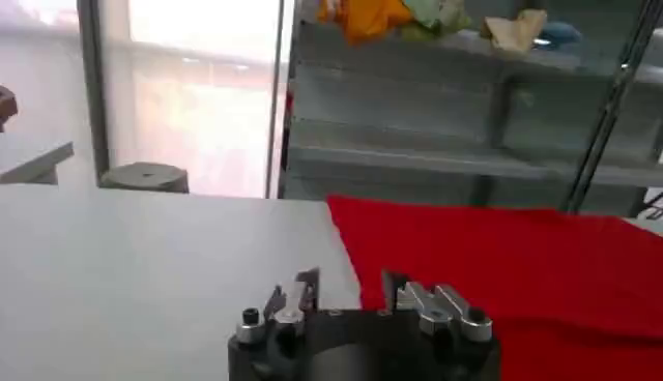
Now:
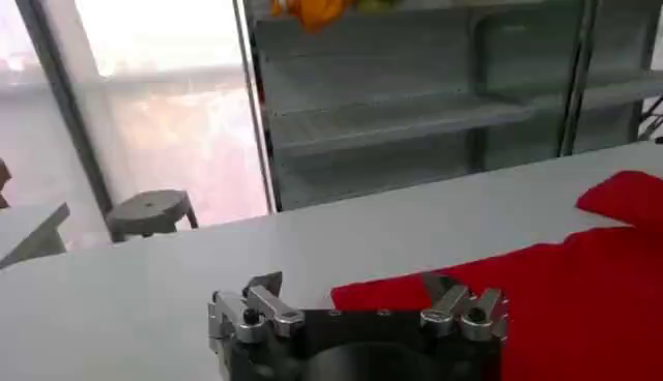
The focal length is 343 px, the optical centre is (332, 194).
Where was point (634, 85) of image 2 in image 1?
[643, 172]
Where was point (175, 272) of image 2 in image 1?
[169, 231]
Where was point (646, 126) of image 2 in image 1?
[645, 216]
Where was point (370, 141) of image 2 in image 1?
[382, 163]
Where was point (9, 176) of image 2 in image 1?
[16, 111]
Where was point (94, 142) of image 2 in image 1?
[109, 102]
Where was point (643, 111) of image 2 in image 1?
[645, 201]
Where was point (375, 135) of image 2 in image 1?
[388, 158]
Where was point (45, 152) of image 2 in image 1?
[57, 100]
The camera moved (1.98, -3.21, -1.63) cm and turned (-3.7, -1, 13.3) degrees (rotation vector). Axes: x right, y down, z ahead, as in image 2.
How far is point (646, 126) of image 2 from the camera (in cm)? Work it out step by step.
Same point in image 1: (645, 216)
Lens distortion: small
With the camera's turn undone = (645, 216) rotated by (3.7, 1, -13.3) degrees = (652, 119)
Shift in y = 119 − 126 = -7 px, too small to triangulate
Estimated depth ≈ 180.0 cm
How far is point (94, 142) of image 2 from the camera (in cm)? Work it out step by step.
Same point in image 1: (109, 102)
Lens distortion: small
With the camera's turn undone = (109, 102) rotated by (3.7, 1, -13.3) degrees = (97, 133)
Shift in y = 133 − 142 = -9 px, too small to triangulate
Estimated depth ≈ 138.5 cm
